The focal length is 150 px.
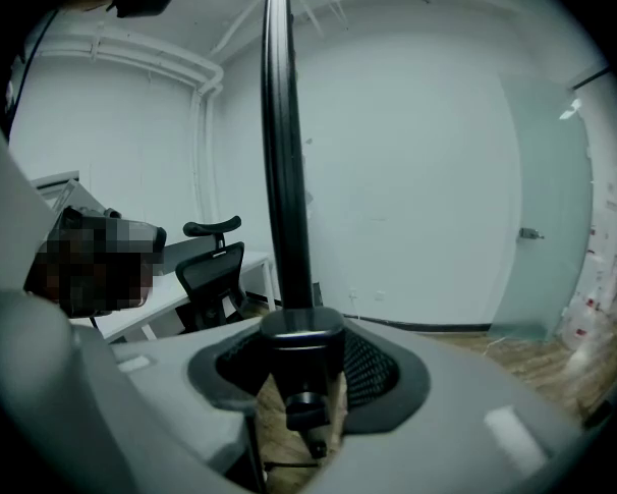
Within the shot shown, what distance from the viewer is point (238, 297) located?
1.121 meters

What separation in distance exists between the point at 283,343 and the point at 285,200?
3.02 inches

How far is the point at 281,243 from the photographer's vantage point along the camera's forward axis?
0.088 m

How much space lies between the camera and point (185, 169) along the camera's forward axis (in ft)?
4.086

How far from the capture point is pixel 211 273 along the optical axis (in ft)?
2.867

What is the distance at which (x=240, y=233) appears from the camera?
1.713 meters

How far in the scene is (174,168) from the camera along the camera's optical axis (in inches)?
45.12

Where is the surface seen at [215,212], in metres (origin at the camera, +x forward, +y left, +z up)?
(1.616, 1.091, 0.401)

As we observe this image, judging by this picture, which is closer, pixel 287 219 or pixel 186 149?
pixel 287 219

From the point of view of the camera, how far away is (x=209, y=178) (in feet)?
4.876

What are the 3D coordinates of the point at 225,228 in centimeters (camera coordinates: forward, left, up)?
(82.5, 48.1, 10.4)

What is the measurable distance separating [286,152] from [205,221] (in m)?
1.849

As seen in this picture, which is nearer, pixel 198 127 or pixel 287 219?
pixel 287 219

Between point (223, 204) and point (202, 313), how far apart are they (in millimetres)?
1311

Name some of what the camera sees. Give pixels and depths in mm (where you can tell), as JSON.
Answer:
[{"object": "glass door", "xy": [546, 217]}, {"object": "white desk", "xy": [165, 298]}, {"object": "black office chair", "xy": [212, 269], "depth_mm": 872}]

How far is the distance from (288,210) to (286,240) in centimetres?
1.7

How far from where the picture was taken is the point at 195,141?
4.121ft
